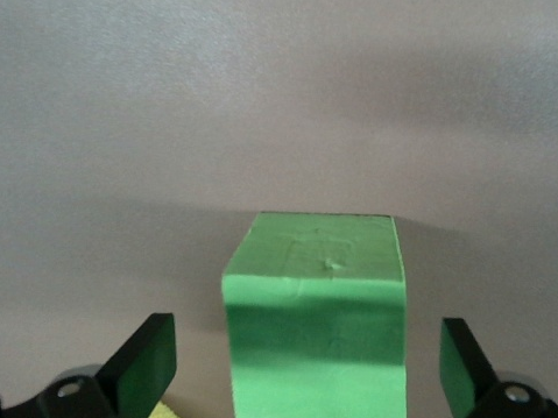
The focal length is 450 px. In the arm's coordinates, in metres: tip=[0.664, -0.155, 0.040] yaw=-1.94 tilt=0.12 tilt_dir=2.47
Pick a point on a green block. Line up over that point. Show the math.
Green block: pixel (315, 352)
Where the gripper would land: (308, 340)
Error right in the image ~ 0.004 m
Error up in the image ~ 0.005 m (measured parallel to the ground, though from here the point appears below the landing spot)
Image right, in the arm's axes = (cos(yaw), sin(yaw)) = (cos(-1.94), sin(-1.94)) = (-0.361, -0.933)
Image up, in the arm's axes = (-sin(yaw), cos(yaw)) = (0.933, -0.361)
Move = error right * image right + error up * image up = 0.004 * (-0.361, -0.933) + 0.005 * (0.933, -0.361) = (0.003, -0.006) m
Goal = tip + move = (0.664, -0.155) + (0.003, -0.006) = (0.667, -0.161) m
Length of the move = sqrt(0.003**2 + (-0.006)**2) = 0.007 m
Already lined up (within 0.02 m)? 0.007 < 0.02, so yes
